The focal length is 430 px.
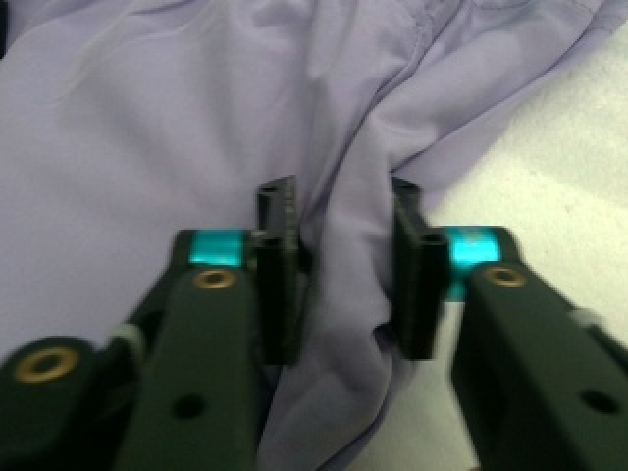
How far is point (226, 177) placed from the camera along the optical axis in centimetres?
10.4

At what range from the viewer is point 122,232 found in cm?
10.1

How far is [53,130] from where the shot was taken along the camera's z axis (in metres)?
0.12

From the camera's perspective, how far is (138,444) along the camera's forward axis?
0.04 m

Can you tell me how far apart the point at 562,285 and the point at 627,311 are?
0.01 metres

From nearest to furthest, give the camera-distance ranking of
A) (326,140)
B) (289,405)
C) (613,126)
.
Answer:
(289,405), (326,140), (613,126)

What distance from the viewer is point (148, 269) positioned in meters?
0.10

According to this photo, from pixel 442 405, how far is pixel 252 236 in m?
0.05

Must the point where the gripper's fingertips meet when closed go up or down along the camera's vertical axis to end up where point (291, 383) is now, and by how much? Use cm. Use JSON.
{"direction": "down", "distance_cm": 2.0}

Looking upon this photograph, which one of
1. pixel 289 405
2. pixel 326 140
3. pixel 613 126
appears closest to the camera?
pixel 289 405

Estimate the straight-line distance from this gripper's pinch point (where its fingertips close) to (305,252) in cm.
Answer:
2.2

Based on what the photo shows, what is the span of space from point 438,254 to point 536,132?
71mm

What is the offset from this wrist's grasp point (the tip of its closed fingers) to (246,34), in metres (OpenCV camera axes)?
(-0.023, -0.063, 0.002)

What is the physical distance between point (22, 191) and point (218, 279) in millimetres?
73

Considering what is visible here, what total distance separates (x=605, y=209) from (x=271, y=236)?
88 millimetres

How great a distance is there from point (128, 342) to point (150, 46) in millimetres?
95

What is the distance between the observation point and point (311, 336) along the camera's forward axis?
3.28 inches

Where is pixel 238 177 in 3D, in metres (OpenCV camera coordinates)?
(-0.019, -0.014, 0.104)

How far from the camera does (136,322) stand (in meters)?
0.07

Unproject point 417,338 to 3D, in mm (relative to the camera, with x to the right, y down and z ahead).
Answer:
(19, 19, 80)

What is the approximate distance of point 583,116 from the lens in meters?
0.12

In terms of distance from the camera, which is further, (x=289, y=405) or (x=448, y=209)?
(x=448, y=209)

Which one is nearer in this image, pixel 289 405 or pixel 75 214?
pixel 289 405

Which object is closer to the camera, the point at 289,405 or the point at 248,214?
the point at 289,405

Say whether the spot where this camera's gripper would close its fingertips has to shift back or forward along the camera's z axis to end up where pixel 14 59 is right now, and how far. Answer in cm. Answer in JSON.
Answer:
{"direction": "forward", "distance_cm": 2.1}

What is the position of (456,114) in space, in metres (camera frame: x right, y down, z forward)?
(0.035, -0.030, 0.107)

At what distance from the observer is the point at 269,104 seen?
0.11 m
